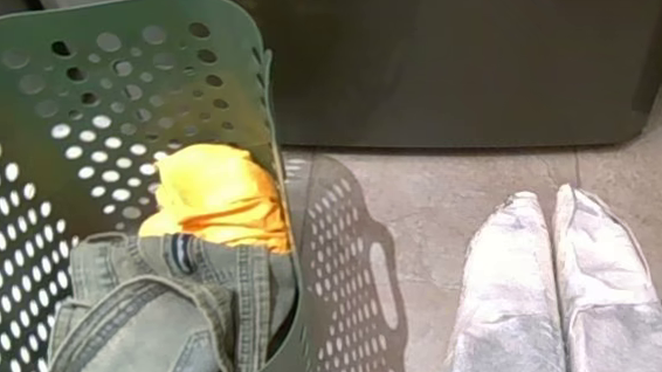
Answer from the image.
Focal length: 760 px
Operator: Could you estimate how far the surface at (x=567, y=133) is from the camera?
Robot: Roughly 88.9 centimetres.
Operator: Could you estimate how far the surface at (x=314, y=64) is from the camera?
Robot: Roughly 84.6 centimetres.
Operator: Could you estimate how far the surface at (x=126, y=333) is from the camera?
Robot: Roughly 71.1 centimetres.
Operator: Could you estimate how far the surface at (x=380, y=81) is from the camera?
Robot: Roughly 85.1 centimetres.
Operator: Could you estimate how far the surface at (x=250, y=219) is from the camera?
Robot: Roughly 79.6 centimetres.
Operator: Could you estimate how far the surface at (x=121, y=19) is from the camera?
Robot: Roughly 72.7 centimetres.
